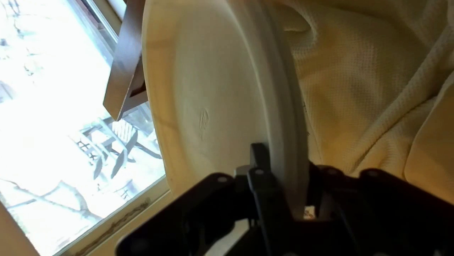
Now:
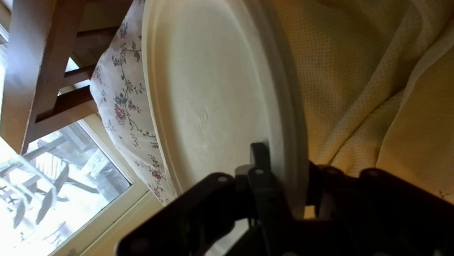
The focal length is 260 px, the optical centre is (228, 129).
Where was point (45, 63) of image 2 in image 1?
[143, 54]
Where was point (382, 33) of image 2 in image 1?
[422, 45]
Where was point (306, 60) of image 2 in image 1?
[352, 63]
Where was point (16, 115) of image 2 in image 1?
[117, 91]
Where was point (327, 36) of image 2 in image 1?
[371, 45]
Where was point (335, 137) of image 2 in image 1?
[372, 131]
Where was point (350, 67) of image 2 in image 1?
[391, 71]
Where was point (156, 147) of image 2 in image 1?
hidden
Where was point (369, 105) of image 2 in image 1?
[405, 105]
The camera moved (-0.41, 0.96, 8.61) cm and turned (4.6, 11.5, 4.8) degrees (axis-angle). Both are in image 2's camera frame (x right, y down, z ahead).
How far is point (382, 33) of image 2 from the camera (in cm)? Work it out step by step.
Match in image 1: (422, 45)
Lens distortion: small
Corrected for the turn = (422, 45) rotated by (-4.6, -11.5, -4.8) degrees = (342, 64)
Parallax in x = 342 - 382 = -40 px
Pixels from centre = 342 - 228 = 114 px
Depth = (focal length * move right - pixels from centre * move ahead) / parallax = (260 * (-0.41) - 114 * 8.61) / (-40) = (-106.6 - 981.54) / (-40) = -1088.14 / (-40) = 27.2 cm
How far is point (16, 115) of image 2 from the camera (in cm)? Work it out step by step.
Match in image 1: (117, 91)
Lens distortion: small
Corrected for the turn = (117, 91) rotated by (-4.6, -11.5, -4.8) degrees = (47, 122)
Parallax in x = 47 - 16 = 31 px
Pixels from centre = 47 - 228 = -181 px
Depth = (focal length * move right - pixels from centre * move ahead) / parallax = (260 * (-0.41) - (-181) * 8.61) / 31 = (-106.6 - (-1558.41)) / 31 = 1451.81 / 31 = 46.8 cm
